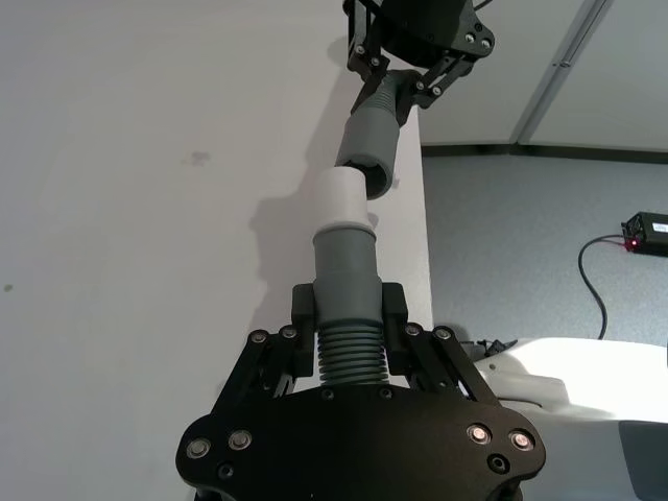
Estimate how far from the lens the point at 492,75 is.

The camera is 33.7 in from the point at 492,75.

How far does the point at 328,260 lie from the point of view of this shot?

Roughly 6.1 in.

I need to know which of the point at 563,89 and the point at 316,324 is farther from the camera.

the point at 563,89

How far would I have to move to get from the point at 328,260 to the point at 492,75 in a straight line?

approx 33.9 in

